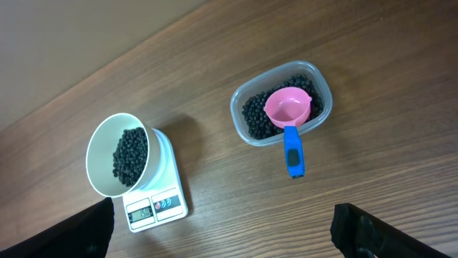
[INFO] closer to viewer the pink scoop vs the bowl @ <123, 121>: the pink scoop
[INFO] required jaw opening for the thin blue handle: 0.025 meters
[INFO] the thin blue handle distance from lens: 0.345 meters
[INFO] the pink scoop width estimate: 0.076 meters
